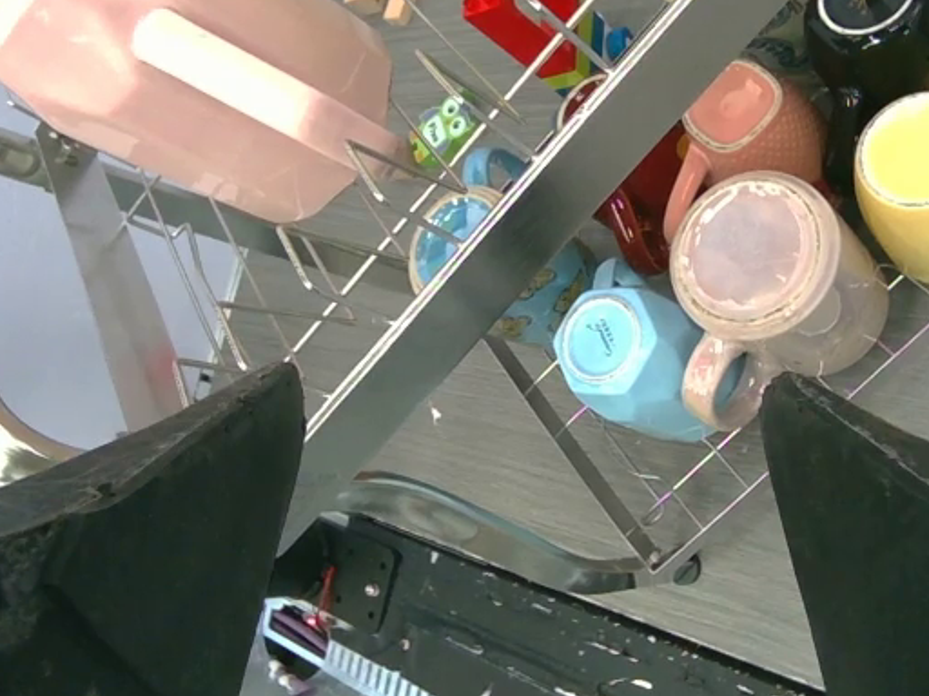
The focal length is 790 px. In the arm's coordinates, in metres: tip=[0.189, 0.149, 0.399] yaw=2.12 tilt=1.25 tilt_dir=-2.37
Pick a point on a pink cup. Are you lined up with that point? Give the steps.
Pink cup: pixel (189, 62)
Spot straight below the gripper: (891, 489)
Error right in the image ≈ -0.094 m
Error up in the image ≈ 0.092 m
Image right, in the arm's axes = (cos(yaw), sin(yaw)) = (cos(2.12), sin(2.12)) = (-0.522, 0.853)
Image up, in the arm's axes = (-sin(yaw), cos(yaw)) = (-0.853, -0.522)
Move = error right · image right + error up · image up = -0.094 · (-0.522, 0.853) + 0.092 · (-0.853, -0.522) = (-0.029, -0.128) m
Target = tip + move = (0.189, 0.149) + (-0.029, -0.128) = (0.160, 0.021) m
Length of the move = √((-0.029)² + (-0.128)²) = 0.131 m
Lined up (within 0.02 m)? 0.131 ≥ 0.02, so no
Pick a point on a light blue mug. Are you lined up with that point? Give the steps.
Light blue mug: pixel (626, 336)
Spot straight below the gripper: (891, 489)
Error right in the image ≈ -0.095 m
Error up in the image ≈ 0.073 m
Image right, in the arm's axes = (cos(yaw), sin(yaw)) = (cos(2.12), sin(2.12)) = (-0.522, 0.853)
Image up, in the arm's axes = (-sin(yaw), cos(yaw)) = (-0.853, -0.522)
Move = error right · image right + error up · image up = -0.095 · (-0.522, 0.853) + 0.073 · (-0.853, -0.522) = (-0.013, -0.119) m
Target = tip + move = (0.189, 0.149) + (-0.013, -0.119) = (0.176, 0.030) m
Length of the move = √((-0.013)² + (-0.119)²) = 0.120 m
Lined up (within 0.02 m)? 0.120 ≥ 0.02, so no
